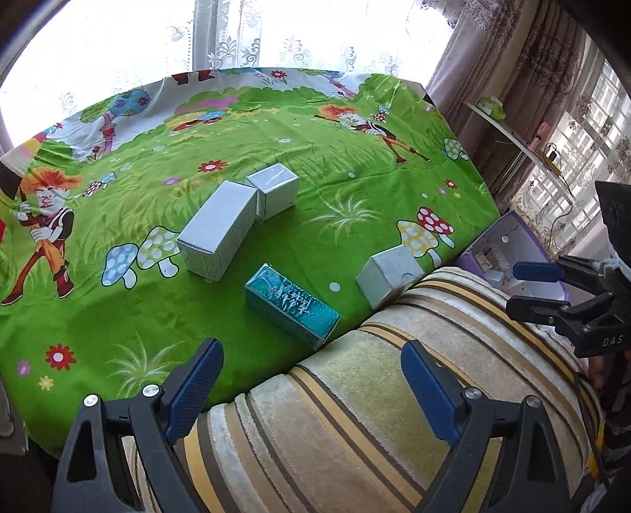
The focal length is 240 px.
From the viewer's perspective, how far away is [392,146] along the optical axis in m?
0.405

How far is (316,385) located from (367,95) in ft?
2.105

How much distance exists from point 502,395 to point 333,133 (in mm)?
443

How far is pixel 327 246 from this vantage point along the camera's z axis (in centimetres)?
24.4

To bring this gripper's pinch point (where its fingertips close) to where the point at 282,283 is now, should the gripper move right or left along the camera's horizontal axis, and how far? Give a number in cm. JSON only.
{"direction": "left", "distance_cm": 2.1}

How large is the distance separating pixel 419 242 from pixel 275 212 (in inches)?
6.72

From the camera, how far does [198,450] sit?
0.101 metres

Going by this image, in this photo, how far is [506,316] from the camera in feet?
0.501

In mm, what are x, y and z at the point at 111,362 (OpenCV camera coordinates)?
(-168, 75, 144)

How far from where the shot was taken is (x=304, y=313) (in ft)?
0.552

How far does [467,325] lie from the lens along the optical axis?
0.494 feet

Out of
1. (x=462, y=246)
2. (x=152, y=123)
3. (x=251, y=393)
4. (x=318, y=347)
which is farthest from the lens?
(x=152, y=123)

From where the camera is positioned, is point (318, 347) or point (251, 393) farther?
point (318, 347)

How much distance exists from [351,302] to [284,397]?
108mm

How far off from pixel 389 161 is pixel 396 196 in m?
0.096

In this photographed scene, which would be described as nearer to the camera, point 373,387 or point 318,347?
point 373,387

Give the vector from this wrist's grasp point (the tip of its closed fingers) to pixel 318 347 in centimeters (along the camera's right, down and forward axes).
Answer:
(0.5, 2.1, 4.7)

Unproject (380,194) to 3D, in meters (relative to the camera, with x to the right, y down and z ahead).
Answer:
(0.094, -0.106, 0.307)

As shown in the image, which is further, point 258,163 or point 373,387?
point 258,163

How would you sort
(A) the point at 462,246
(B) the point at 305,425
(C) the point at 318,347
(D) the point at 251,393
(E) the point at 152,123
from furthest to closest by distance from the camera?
(E) the point at 152,123, (A) the point at 462,246, (C) the point at 318,347, (D) the point at 251,393, (B) the point at 305,425

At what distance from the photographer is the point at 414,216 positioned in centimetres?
29.7

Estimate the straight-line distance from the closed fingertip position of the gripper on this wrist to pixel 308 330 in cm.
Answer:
3.4

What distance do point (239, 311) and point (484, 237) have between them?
1.206ft

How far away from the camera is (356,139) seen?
0.390 m

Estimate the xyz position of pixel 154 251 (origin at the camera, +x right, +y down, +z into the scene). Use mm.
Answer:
(-154, -22, 204)

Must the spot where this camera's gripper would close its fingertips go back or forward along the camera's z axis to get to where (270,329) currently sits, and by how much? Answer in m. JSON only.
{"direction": "forward", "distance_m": 0.059}

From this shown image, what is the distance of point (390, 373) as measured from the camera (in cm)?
13.4
